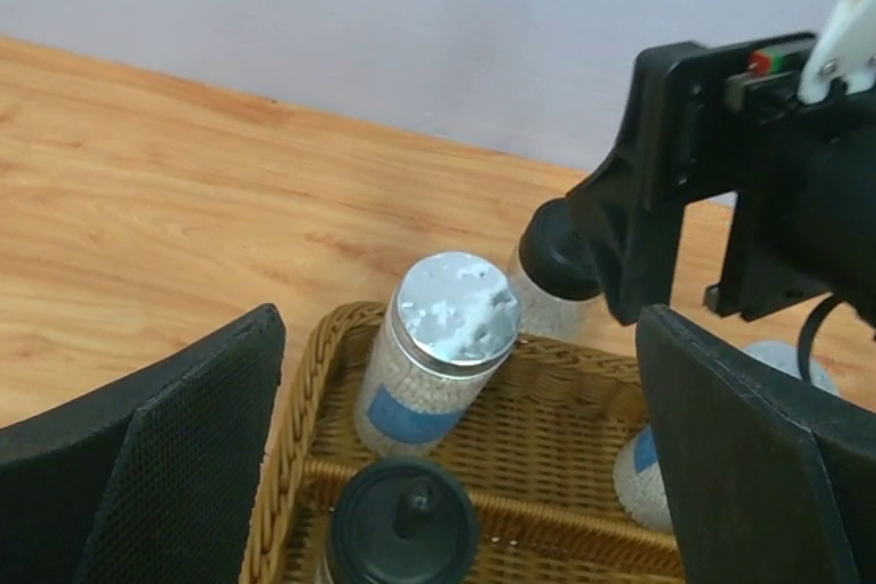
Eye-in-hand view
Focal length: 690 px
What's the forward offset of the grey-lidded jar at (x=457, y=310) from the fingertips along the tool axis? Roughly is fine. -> 3 in.
